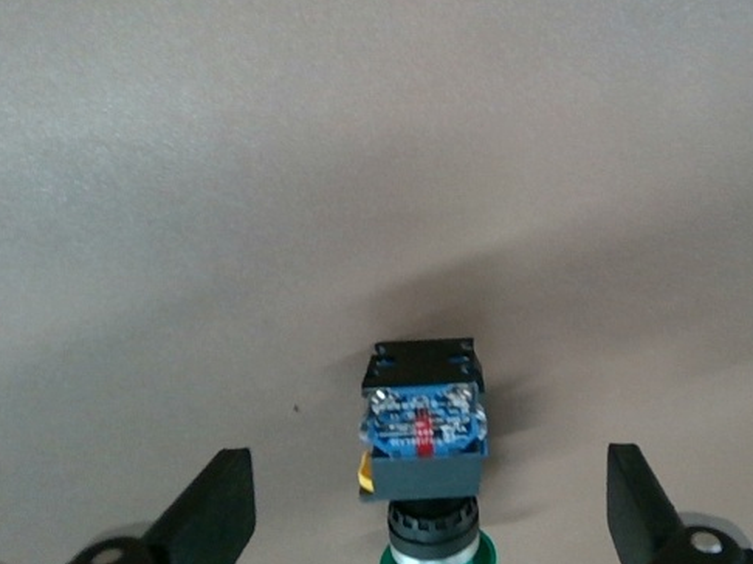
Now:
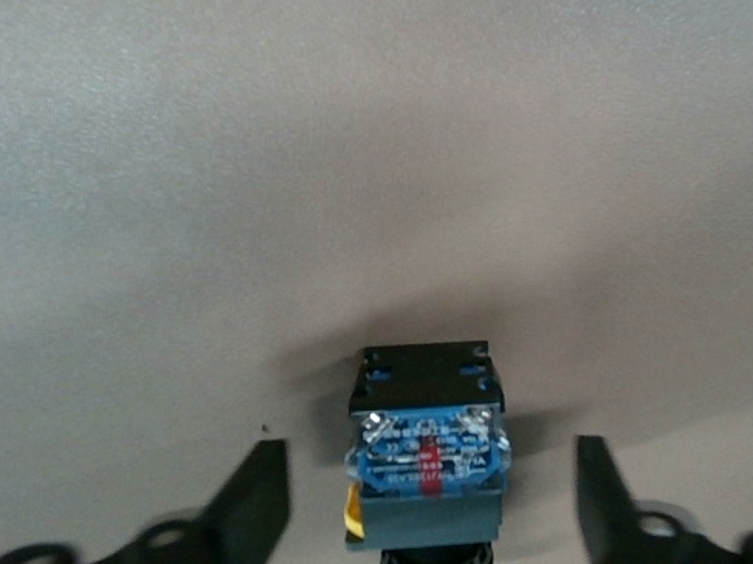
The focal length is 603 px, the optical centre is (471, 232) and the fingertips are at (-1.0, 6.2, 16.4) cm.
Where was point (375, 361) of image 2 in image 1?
[382, 353]
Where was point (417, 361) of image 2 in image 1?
[415, 353]
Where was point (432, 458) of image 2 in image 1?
[425, 426]
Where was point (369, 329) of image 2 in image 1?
[379, 327]
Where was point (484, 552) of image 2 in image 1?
[470, 505]
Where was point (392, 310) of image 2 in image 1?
[397, 312]
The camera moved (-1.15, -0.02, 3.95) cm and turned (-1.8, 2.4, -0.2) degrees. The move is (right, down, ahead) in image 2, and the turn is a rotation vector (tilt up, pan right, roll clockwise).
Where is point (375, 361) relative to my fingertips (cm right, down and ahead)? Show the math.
Match in image 1: (382, 353)
Lens distortion: small
With the camera's turn undone = (382, 353) rotated by (1.8, -2.4, 0.2) degrees = (356, 334)
Shift in y = 334 - 361 = -27 px
Pixels from centre = 334 - 232 = 102 px
Depth = (focal length * move down - pixels from centre * move ahead) / shift = (603 * (-0.02) - 102 * 3.95) / (-27) = (-12.06 - 402.9) / (-27) = -414.96 / (-27) = 15.4 cm
Right of the camera = (x - centre x) * depth / focal length = (375 - 471) * 15.4 / 603 = -2.5 cm
Down from the camera = (y - centre y) * depth / focal length = (361 - 232) * 15.4 / 603 = 3.3 cm
Offset = (right, down, depth) - fingertips = (-2.5, 3.3, 15.4) - (-1.0, 6.2, 16.4) = (-1.5, -2.9, -1.0) cm
Between the fingers? no
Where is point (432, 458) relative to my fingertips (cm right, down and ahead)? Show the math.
Match in image 1: (425, 426)
Lens distortion: small
With the camera's turn undone = (425, 426) rotated by (1.8, -2.4, 0.2) degrees = (399, 406)
Shift in y = 406 - 458 = -52 px
Pixels from centre = 406 - 232 = 174 px
Depth = (focal length * move down - pixels from centre * move ahead) / shift = (603 * (-0.02) - 174 * 3.95) / (-52) = (-12.06 - 687.3) / (-52) = -699.36 / (-52) = 13.4 cm
Right of the camera = (x - centre x) * depth / focal length = (432 - 471) * 13.4 / 603 = -0.9 cm
Down from the camera = (y - centre y) * depth / focal length = (458 - 232) * 13.4 / 603 = 5.0 cm
Offset = (right, down, depth) - fingertips = (-0.9, 5.0, 13.4) - (-1.0, 6.2, 16.4) = (0.1, -1.2, -3.0) cm
Between the fingers? maybe
